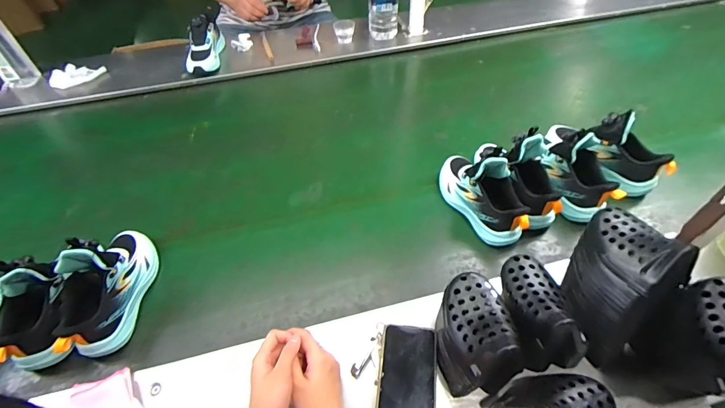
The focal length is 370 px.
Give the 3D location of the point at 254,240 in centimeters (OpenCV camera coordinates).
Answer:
(-20.1, 6.7, 68.3)

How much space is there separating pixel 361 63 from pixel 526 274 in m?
0.87

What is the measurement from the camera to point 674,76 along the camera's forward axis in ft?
3.17

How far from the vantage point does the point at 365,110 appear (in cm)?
96.4

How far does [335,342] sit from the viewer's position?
52.7cm

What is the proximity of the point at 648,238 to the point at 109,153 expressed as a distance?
1.02 metres

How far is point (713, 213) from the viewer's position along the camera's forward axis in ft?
1.29

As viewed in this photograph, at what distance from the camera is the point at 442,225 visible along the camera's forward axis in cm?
70.3

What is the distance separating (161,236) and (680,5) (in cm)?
169.0

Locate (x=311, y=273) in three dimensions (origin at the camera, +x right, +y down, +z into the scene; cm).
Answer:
(-9.0, 12.1, 63.8)

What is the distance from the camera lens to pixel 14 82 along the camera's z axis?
935mm

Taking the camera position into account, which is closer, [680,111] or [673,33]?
[680,111]

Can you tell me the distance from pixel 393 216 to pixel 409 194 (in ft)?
0.23

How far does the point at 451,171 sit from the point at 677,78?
74.1 cm

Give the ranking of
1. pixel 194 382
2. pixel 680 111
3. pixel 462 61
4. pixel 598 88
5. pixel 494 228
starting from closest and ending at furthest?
pixel 194 382
pixel 494 228
pixel 680 111
pixel 598 88
pixel 462 61

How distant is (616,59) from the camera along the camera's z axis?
1054 millimetres

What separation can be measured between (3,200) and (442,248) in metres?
0.85

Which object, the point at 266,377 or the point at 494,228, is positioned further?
the point at 494,228

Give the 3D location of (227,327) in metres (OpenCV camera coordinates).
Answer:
(-0.215, 0.196, 0.584)

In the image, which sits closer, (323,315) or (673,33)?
(323,315)

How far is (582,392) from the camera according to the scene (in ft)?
1.42

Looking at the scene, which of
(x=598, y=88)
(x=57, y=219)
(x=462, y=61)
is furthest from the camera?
(x=462, y=61)

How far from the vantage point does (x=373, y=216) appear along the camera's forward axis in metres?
0.71
